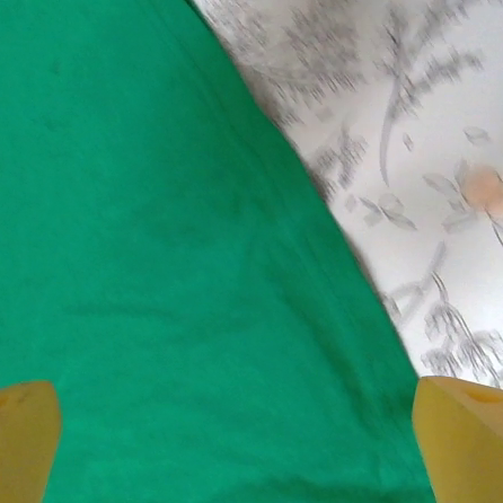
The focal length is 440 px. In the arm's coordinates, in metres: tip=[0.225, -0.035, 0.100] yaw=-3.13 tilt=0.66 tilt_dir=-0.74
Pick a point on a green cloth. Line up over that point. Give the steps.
Green cloth: pixel (94, 221)
Where the gripper would land: (344, 321)
Gap right in the image ≈ -0.132 m
Gap up in the image ≈ 0.042 m
Image right, in the arm's axes = (cos(yaw), sin(yaw)) = (cos(-3.13), sin(-3.13)) = (-1.000, -0.012)
Image up, in the arm's axes = (-sin(yaw), cos(yaw)) = (0.012, -1.000)
Move = gap right × image right + gap up × image up = -0.132 × (-1.000, -0.012) + 0.042 × (0.012, -1.000) = (0.133, -0.040) m
Target = tip + move = (0.225, -0.035) + (0.133, -0.040) = (0.358, -0.075) m
Length of the move = √(0.133² + (-0.040)²) = 0.139 m
Lined up before moving (within 0.02 m)? 0.139 ≥ 0.02, so no
